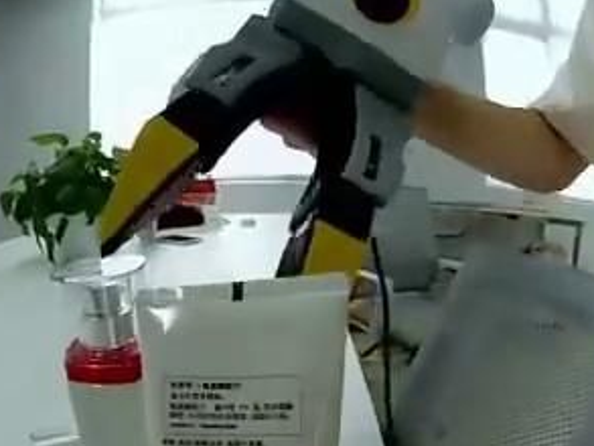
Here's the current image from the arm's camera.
[request] Say which is more distant from the camera: the potted plant @ 59,191 or the spot at 7,440. Answer in a sentence.
[reply] The potted plant @ 59,191 sits farther back.
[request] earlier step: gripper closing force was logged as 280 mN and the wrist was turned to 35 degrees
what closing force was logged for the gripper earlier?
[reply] the logged closing force was 280 mN.
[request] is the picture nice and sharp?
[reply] no, it's fairly soft and blurry, and the windows look blown out.
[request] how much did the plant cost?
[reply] can't tell from the photo
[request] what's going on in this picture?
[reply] a gripper with yellow-tipped fingers is held over a white table with a clear-topped bottle, a white tube-like package and a leafy green plant, with an arm reaching in from the right.
